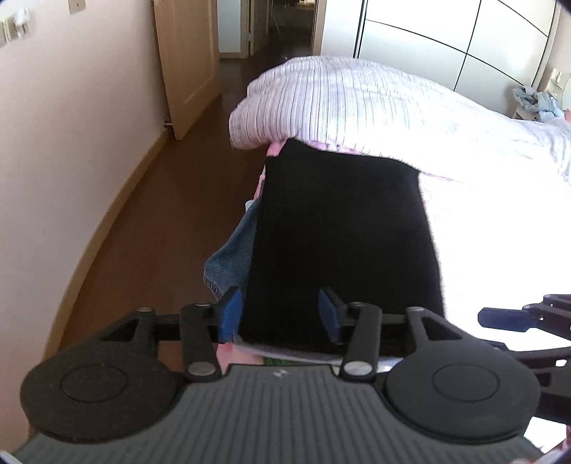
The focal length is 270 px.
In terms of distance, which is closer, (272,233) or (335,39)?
(272,233)

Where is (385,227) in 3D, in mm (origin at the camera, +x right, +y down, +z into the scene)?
(116, -2, 278)

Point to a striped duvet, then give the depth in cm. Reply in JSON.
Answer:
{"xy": [357, 100], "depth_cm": 63.0}

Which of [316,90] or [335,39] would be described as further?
[335,39]

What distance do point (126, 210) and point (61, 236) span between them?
39.9 cm

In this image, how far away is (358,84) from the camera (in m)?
0.676

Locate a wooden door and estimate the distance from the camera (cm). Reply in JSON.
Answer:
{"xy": [188, 71], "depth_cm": 139.3}

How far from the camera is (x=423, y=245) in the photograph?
0.274 meters

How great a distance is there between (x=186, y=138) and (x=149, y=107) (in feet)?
1.119

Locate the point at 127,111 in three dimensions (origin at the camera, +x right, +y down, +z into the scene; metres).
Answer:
(-0.739, -0.567, 1.057)

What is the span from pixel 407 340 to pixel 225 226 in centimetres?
109.4

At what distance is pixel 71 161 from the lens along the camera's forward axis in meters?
0.787

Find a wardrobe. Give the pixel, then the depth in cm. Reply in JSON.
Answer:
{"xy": [445, 36], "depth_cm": 129.2}

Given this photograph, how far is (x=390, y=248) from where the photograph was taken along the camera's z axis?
265 mm

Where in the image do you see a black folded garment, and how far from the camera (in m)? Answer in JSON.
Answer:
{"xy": [339, 232], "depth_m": 0.264}

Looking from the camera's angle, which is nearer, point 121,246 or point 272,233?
point 272,233

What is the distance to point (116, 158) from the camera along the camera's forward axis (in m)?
1.071

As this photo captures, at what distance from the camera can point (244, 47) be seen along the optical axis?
97.02 inches

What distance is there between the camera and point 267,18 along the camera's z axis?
2.730 m

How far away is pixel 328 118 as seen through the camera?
0.610 metres

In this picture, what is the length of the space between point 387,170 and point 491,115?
3.335 feet
